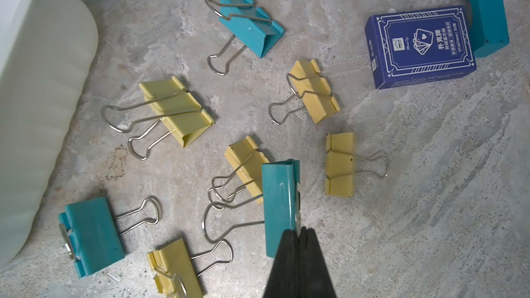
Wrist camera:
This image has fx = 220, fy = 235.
If you pan a magnifier downward starting at the photo's top edge, which of the yellow binder clip located at 340,162 or the teal binder clip located at 87,226 does it pass over first?
The yellow binder clip

In image terms, which way, left or right, should the gripper shift to go from the yellow binder clip located at 340,162 over to the teal binder clip located at 87,226?
Left

When pixel columns are numbered from the left, which object has the smaller column index, the teal binder clip located at 87,226 or the yellow binder clip located at 340,162?
The teal binder clip

